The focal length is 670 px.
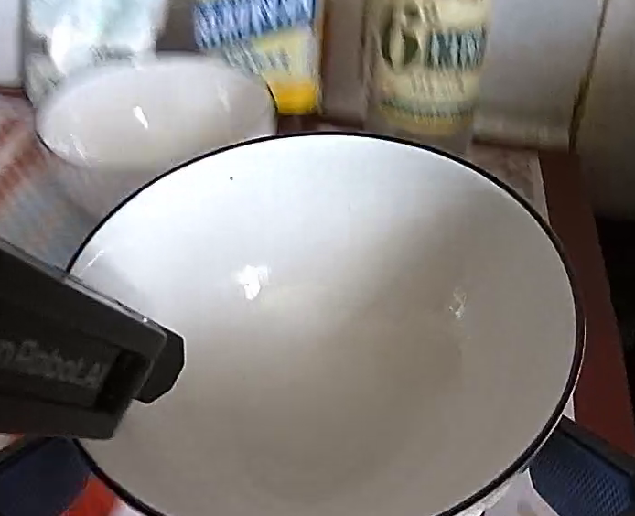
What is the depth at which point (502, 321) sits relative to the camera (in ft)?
0.473

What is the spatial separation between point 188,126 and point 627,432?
0.263m

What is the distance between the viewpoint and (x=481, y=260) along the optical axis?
0.507 ft

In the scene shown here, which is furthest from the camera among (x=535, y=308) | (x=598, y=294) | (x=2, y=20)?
(x=2, y=20)

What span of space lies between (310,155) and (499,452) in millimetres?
88

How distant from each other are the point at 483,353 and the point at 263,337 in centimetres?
5.3

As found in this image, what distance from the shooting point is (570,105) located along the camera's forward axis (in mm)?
418

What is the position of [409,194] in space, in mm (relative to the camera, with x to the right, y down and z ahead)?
(22, -15, 165)

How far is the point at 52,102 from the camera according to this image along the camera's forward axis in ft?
1.063

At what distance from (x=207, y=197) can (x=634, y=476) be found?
116 millimetres

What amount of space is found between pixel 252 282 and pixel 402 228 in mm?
39

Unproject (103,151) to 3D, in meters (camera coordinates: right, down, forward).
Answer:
(-0.113, -0.057, 0.348)

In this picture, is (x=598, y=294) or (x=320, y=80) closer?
(x=598, y=294)

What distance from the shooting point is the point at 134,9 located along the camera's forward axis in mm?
391

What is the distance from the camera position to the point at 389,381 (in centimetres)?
15.3

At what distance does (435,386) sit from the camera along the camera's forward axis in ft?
0.487

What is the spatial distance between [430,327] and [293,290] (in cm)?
3.6

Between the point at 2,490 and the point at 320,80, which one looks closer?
the point at 2,490

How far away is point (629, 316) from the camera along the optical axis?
0.328m

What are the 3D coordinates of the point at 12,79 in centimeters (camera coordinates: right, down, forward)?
(-23.5, -13.9, 47.7)

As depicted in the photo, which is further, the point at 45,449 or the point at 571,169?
the point at 571,169

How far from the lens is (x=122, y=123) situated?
35.4 centimetres

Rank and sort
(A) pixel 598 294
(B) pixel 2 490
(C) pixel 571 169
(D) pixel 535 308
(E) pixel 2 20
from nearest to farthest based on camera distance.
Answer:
1. (B) pixel 2 490
2. (D) pixel 535 308
3. (A) pixel 598 294
4. (C) pixel 571 169
5. (E) pixel 2 20
